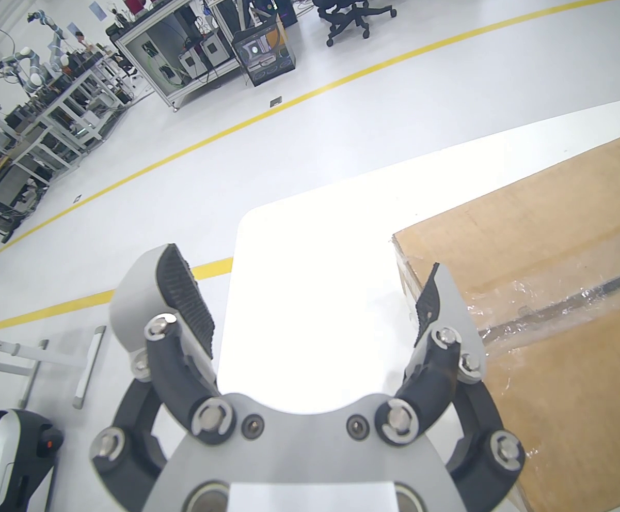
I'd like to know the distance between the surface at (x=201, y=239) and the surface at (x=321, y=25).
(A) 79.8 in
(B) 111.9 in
B
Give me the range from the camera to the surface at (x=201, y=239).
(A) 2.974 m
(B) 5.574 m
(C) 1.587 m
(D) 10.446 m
C
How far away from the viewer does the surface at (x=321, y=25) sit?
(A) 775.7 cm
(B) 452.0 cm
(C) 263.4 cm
C
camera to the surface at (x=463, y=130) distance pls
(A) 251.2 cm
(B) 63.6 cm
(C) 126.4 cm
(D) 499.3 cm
C
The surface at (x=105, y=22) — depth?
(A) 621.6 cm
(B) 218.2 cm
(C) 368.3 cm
C
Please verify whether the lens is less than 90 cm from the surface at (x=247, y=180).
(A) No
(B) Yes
A
